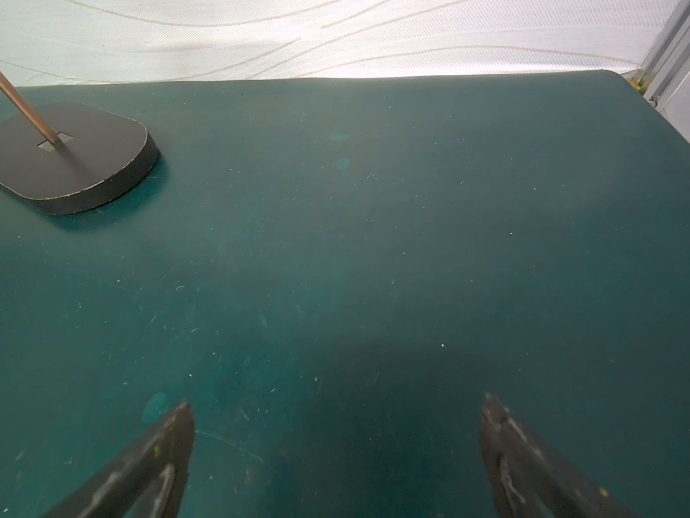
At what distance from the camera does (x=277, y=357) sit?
18.0cm

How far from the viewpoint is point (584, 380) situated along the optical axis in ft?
0.569

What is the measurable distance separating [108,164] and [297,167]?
194 millimetres

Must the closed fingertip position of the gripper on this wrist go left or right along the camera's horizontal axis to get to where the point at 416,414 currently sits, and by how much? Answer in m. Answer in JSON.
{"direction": "right", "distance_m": 0.045}

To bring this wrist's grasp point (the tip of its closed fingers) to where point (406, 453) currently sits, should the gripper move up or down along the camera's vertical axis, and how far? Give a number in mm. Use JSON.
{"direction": "down", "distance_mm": 43}

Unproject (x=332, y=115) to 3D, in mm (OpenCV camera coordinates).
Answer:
(-17, -169, 366)

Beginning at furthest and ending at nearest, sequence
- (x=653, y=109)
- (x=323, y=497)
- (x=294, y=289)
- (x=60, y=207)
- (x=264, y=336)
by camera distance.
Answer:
(x=653, y=109)
(x=60, y=207)
(x=294, y=289)
(x=264, y=336)
(x=323, y=497)

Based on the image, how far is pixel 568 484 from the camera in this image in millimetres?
69

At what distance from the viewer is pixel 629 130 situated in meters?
0.324

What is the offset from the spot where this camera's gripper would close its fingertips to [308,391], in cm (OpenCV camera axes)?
(-1.5, 2.2, 7.3)

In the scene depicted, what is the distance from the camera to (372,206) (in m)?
0.261

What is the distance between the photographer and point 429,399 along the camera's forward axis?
0.167m

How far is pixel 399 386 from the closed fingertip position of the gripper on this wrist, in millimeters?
86

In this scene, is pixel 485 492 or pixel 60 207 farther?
pixel 60 207

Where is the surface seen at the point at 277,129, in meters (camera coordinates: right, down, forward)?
(-0.083, -0.146, 0.345)

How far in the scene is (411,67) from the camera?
38.0 centimetres

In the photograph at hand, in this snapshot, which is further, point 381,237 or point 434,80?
point 434,80

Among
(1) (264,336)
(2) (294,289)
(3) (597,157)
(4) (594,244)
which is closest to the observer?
(1) (264,336)

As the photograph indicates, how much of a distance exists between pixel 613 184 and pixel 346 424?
29.8cm

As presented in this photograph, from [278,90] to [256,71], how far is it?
0.042 metres

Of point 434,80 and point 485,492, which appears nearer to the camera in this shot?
point 485,492

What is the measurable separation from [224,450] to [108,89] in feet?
1.741

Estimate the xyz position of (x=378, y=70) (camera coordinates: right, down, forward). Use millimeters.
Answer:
(43, -234, 387)

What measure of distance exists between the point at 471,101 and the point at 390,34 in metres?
0.126

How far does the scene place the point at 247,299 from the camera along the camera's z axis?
0.674 feet

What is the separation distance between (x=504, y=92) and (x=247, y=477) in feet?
1.469

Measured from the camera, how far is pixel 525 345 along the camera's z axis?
0.608 ft
